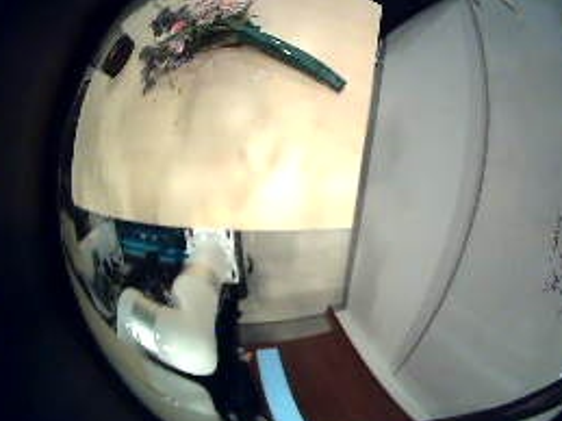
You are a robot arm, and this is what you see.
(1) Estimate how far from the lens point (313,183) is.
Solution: about 38.3 centimetres
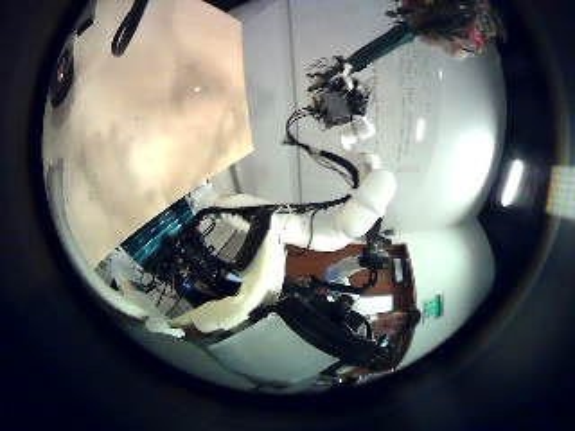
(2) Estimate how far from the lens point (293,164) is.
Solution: about 125.3 centimetres
